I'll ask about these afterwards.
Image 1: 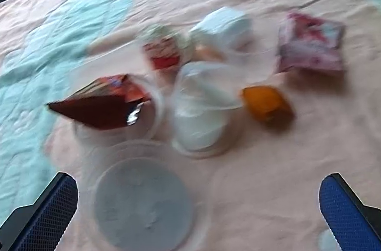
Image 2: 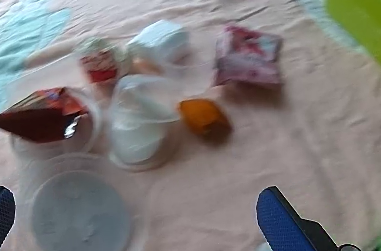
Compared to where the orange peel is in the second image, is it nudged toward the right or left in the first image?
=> right
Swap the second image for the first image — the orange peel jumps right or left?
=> right
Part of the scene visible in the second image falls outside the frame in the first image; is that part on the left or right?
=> right
